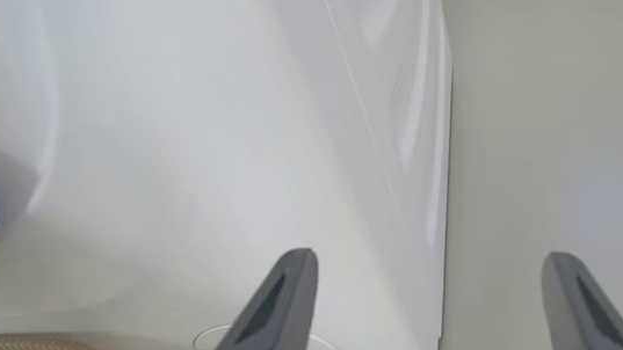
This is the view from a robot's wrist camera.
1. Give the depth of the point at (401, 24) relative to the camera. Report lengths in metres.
0.378 m
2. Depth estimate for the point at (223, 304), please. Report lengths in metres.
0.351 m
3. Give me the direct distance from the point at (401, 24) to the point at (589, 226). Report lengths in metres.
0.238 m
